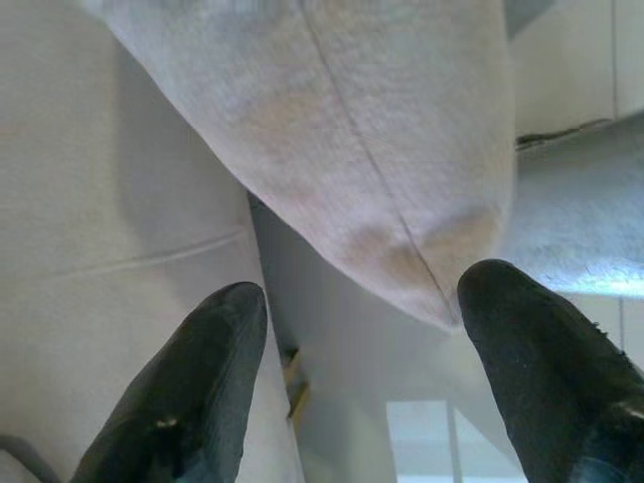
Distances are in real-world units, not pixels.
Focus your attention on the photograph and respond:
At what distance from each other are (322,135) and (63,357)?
31.6 cm

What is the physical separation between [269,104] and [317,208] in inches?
1.20

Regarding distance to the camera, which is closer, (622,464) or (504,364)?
(622,464)

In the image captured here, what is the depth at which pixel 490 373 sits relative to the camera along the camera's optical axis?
90mm

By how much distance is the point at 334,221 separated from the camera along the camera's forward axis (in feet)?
0.38

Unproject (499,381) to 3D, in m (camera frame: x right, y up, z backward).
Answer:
(0.037, -0.029, -0.085)

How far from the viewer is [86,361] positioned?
12.29 inches

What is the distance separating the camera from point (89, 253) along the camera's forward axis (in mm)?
277

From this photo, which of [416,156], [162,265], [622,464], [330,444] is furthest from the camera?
[330,444]

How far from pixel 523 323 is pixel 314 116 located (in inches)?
2.47

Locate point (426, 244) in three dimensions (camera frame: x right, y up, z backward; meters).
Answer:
(0.028, 0.000, -0.114)

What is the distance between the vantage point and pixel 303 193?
11.1 centimetres

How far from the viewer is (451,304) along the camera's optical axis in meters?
0.11

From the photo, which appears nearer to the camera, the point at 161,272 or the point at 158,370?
the point at 158,370

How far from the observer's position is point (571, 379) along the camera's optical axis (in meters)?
0.06

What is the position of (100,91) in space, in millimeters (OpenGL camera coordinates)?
(-134, 92, -248)

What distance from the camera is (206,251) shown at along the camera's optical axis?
0.969 ft

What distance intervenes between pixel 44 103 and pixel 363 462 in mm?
927

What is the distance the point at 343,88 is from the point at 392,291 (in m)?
0.06

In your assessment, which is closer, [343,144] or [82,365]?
[343,144]

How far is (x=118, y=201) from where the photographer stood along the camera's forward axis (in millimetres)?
264

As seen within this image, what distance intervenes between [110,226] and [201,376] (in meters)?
0.24

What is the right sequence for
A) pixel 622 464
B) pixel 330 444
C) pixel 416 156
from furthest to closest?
pixel 330 444, pixel 416 156, pixel 622 464
